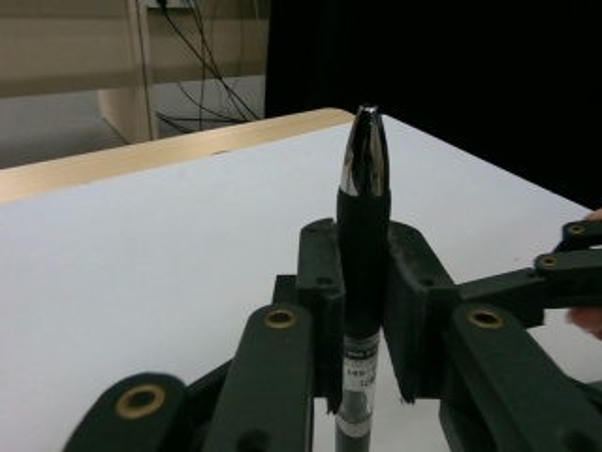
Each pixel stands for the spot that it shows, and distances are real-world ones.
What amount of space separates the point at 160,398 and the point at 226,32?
1737mm

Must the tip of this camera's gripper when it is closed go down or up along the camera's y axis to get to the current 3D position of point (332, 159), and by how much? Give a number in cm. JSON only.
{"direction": "up", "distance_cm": 8.2}

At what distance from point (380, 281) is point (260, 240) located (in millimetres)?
237

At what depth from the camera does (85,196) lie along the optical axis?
34.7 centimetres

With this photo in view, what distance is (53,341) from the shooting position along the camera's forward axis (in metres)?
0.231

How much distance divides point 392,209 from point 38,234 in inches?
11.26

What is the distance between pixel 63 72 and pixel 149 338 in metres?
1.476

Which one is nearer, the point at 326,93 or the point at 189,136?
the point at 189,136

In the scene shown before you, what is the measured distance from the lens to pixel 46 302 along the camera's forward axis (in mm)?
252

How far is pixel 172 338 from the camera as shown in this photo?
24.1cm

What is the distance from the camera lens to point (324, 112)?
630mm

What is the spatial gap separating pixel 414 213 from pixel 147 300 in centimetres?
24.3

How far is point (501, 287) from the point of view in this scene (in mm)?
143

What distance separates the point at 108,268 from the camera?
28.1 cm

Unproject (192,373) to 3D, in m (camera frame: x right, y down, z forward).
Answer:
(-0.058, 0.080, 0.223)

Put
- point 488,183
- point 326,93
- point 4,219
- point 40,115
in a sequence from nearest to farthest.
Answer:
point 4,219
point 488,183
point 326,93
point 40,115

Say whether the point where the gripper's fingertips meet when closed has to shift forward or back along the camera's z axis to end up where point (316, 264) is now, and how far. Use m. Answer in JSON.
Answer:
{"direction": "back", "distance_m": 0.029}

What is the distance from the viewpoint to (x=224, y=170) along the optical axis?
40.8cm

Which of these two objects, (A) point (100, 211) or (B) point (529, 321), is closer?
(B) point (529, 321)

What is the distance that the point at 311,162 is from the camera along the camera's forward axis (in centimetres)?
44.2

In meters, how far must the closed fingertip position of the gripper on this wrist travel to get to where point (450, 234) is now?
0.272

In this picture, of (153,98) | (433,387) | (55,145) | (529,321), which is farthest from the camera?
(55,145)

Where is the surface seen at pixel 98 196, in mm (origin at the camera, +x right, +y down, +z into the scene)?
(-168, -24, 349)

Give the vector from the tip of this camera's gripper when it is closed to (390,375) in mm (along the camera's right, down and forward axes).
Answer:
(36, 79, 120)

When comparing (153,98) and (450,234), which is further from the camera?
(153,98)

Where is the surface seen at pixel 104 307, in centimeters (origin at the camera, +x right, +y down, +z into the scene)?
(-11.9, 5.0, 25.4)

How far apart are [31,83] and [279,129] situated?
1221mm
